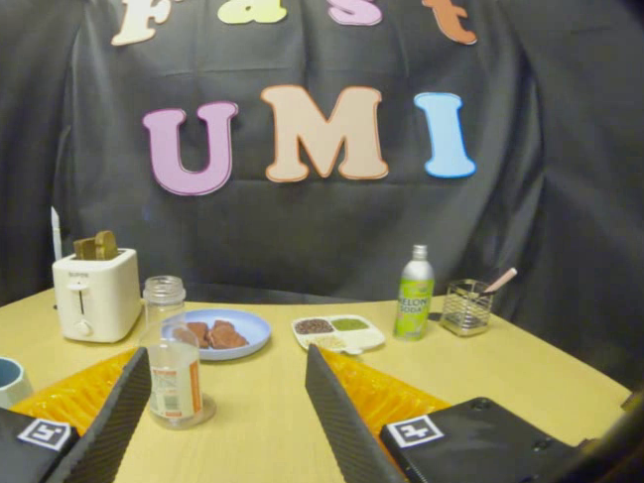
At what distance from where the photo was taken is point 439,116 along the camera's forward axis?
2.847 ft

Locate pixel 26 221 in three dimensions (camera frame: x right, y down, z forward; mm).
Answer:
(-860, -57, 668)

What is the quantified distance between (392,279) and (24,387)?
0.878 m

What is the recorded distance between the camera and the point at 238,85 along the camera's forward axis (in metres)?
0.841

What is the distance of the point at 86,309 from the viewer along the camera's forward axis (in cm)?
43.0

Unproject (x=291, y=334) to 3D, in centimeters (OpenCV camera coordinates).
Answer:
(-5.1, 20.1, 59.1)

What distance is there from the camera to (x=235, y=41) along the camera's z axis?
830mm

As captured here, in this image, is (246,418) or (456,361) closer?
(246,418)

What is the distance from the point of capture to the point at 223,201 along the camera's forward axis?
2.848 feet

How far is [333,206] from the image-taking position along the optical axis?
0.886m

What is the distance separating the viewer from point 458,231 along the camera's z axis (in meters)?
0.856

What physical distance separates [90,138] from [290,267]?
2.648 feet

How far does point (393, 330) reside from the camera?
615mm

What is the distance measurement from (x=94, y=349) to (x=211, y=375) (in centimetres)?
22.8

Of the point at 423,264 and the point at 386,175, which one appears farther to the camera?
the point at 386,175

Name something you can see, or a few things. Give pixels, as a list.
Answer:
- pale wooden table [248,469]

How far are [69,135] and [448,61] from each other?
4.341 ft

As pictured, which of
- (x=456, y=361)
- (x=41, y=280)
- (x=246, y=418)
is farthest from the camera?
(x=41, y=280)
